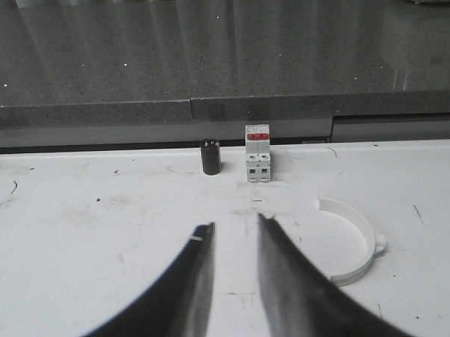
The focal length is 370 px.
Is the breaker near (x=257, y=134) found on the right side of the jaws from the camera's view?
Answer:
Yes
How far to go forward till I'm level with the breaker near (x=257, y=134), in cm? No need to be exact. Just the number.
Answer:
40
What's the approach distance from the fingertips to the cylinder near (x=209, y=145), in cm? No need to be exact. Just the number.
Answer:
41
Which way, and how far, should the hand shift sideways to be centered on the cylinder near (x=209, y=145), in cm? No need to be exact. Just the number. Positive means right.
Answer:
-4
